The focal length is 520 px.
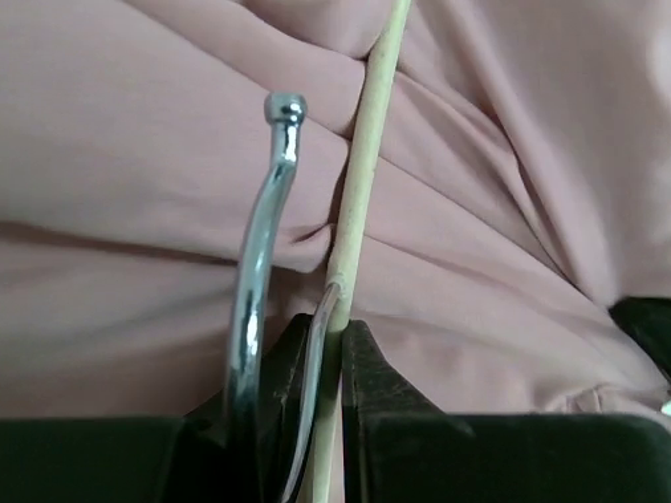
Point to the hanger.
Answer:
(371, 145)

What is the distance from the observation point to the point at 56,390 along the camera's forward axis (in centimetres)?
11.7

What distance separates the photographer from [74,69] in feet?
0.343

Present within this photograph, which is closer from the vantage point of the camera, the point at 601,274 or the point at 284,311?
the point at 284,311

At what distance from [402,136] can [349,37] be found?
33mm

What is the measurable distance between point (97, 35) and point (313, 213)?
61mm

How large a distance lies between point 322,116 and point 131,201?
5.3cm

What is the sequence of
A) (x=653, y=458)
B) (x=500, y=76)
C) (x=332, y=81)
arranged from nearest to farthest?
(x=653, y=458), (x=332, y=81), (x=500, y=76)

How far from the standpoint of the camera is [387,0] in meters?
0.139

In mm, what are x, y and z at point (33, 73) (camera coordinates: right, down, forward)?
(-57, -34, 100)

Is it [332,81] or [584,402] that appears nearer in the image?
[332,81]

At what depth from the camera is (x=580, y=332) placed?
198 mm

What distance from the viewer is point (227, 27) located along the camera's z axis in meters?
0.120

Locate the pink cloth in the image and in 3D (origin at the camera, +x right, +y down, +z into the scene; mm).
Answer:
(123,117), at (-43, -27, 109)

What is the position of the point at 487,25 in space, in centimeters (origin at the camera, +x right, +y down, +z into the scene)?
(4.6, -6.8, 15.6)

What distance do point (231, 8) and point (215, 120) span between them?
0.083ft

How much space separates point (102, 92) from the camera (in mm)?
107

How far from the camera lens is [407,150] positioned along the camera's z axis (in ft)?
0.513

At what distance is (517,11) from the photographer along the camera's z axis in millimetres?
154
